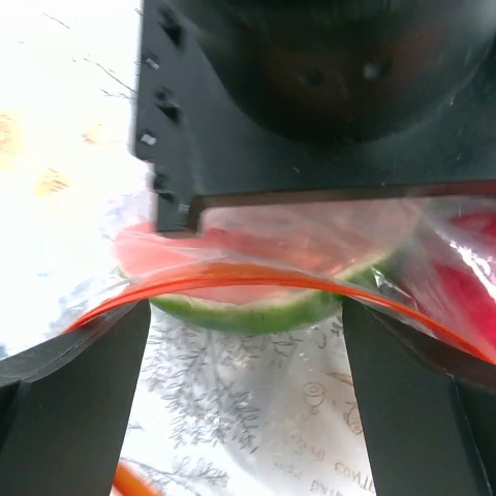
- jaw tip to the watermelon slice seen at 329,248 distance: 4 centimeters.
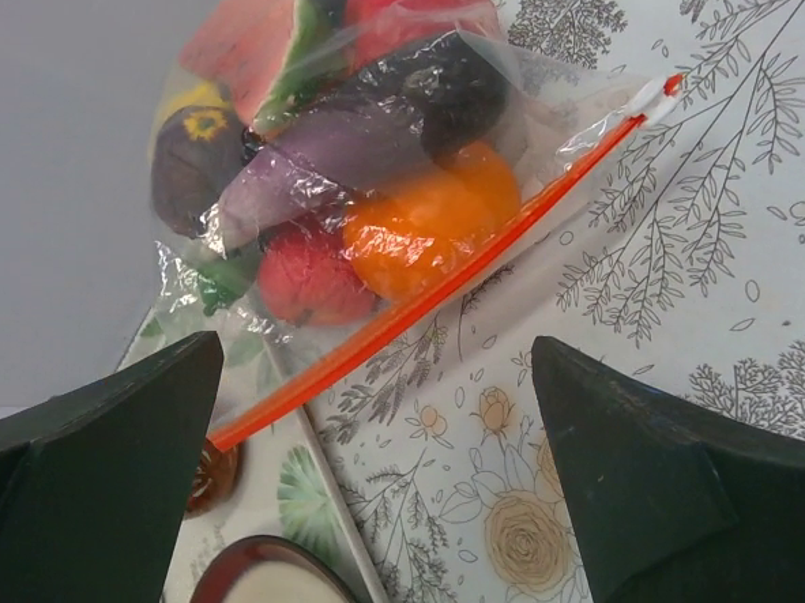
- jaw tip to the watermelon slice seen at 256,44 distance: 16 centimeters.
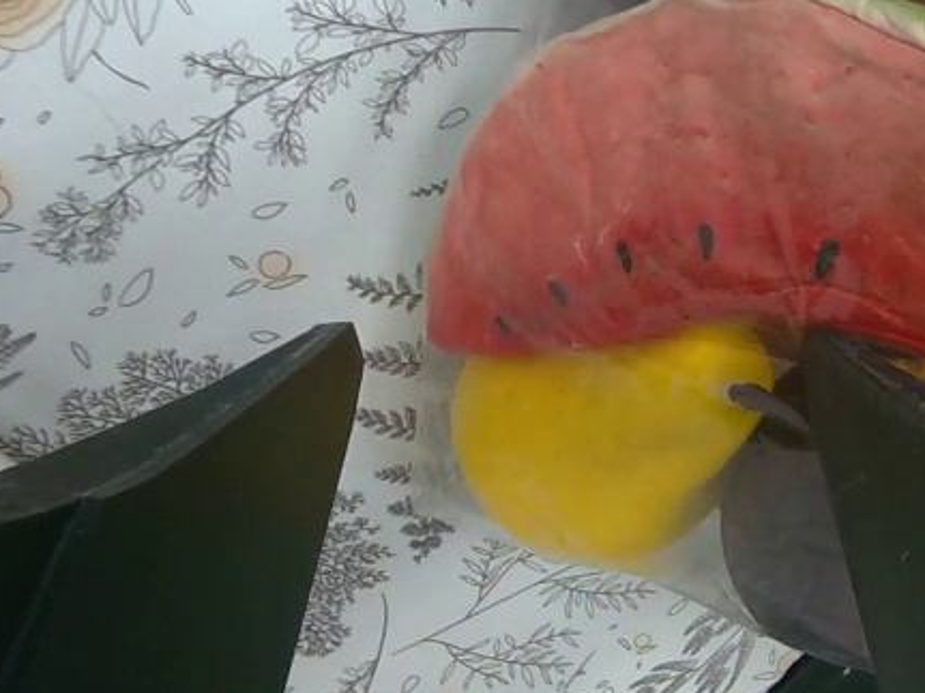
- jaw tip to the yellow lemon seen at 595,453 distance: 3 centimeters.
